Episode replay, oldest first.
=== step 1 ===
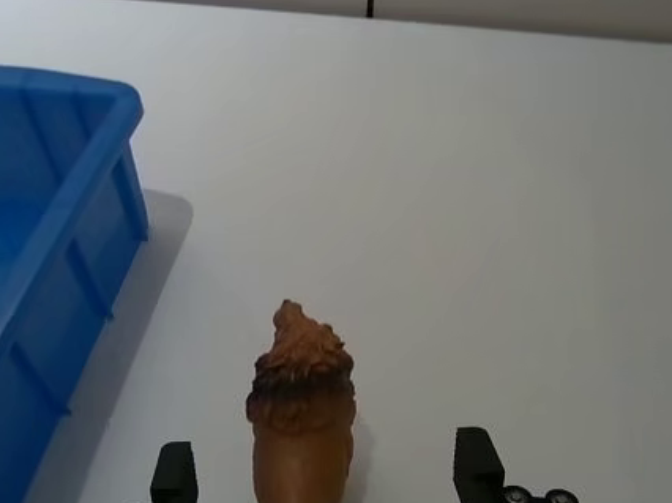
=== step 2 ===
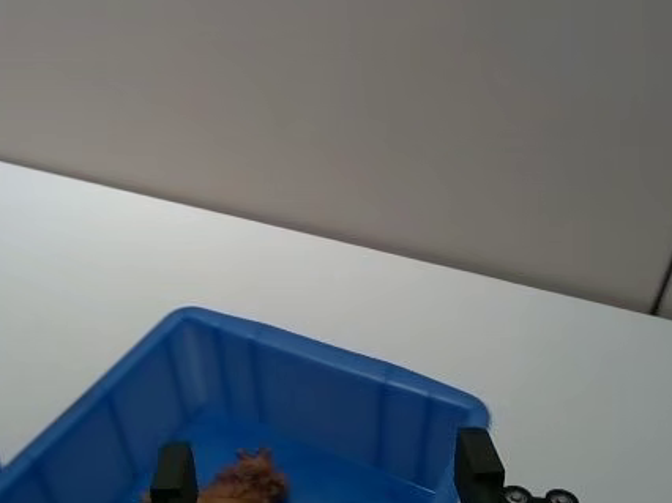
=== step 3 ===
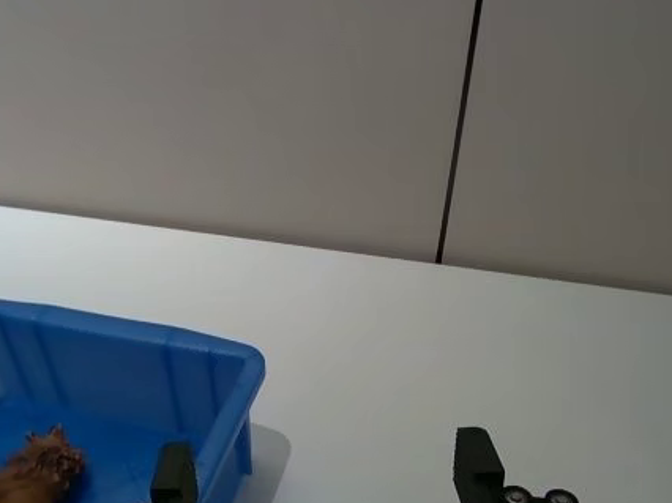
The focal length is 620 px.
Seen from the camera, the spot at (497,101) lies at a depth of 16.8 inches.
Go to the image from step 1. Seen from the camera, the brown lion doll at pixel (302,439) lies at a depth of 6.8 inches.
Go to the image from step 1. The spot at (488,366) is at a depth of 10.2 inches.
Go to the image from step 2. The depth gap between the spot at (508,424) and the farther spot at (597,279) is 3.8 inches.
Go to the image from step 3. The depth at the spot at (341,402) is 14.5 inches.
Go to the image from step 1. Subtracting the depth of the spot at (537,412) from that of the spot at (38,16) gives 7.0 inches.
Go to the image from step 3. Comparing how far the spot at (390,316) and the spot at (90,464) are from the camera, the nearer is the spot at (90,464).
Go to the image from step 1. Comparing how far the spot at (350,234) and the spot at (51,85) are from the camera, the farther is the spot at (350,234).
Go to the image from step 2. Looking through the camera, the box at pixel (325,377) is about 12.3 inches away.
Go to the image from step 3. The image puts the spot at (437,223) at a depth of 19.0 inches.
